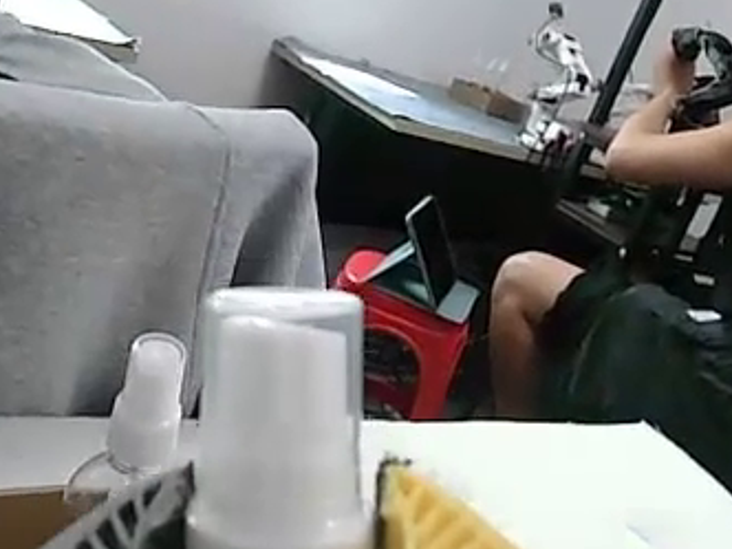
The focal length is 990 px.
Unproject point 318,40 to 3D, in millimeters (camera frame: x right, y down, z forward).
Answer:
(-123, -602, 2572)

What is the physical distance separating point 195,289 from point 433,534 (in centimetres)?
46.1

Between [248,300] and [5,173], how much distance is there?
0.390 metres

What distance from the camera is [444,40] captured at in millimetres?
2727

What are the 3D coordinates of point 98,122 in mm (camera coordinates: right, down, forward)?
(-133, -75, 487)

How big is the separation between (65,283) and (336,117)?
2.034 meters

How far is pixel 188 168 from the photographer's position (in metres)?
0.525

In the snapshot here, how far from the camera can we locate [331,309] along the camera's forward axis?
0.387ft

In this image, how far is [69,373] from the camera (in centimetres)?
54.0

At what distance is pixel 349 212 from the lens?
2591mm

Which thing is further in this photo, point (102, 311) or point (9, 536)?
point (102, 311)

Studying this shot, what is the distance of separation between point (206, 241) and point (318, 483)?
0.442 m

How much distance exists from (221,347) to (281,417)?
0.011 meters

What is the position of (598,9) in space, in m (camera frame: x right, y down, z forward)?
(0.661, -0.754, 2.906)

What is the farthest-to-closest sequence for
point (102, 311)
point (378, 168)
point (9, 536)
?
1. point (378, 168)
2. point (102, 311)
3. point (9, 536)

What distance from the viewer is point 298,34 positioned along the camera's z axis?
2.540m

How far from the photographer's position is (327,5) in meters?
2.544

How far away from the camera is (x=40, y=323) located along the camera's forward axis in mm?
516

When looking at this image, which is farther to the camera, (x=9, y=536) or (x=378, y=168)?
(x=378, y=168)

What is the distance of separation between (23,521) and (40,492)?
0.043 feet

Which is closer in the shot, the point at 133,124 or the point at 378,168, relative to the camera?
the point at 133,124

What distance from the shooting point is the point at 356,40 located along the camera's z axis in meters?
2.615

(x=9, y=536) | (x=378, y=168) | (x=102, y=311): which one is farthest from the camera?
(x=378, y=168)
